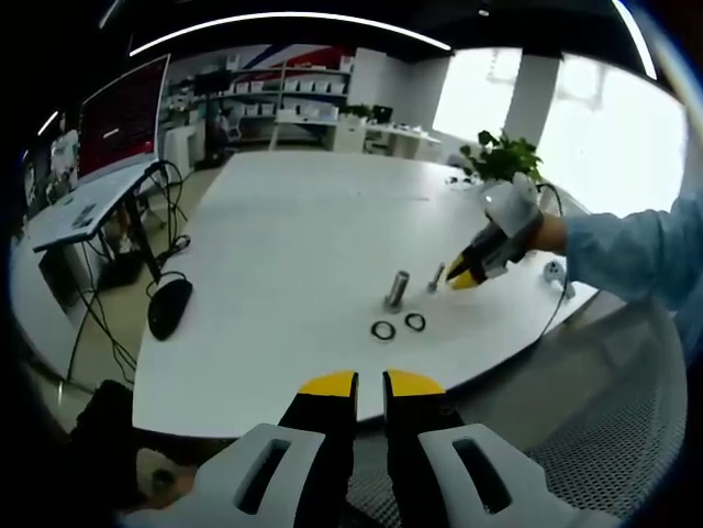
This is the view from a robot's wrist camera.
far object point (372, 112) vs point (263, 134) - point (263, 134)
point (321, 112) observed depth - 2.9 m
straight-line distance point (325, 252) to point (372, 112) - 3.7 m
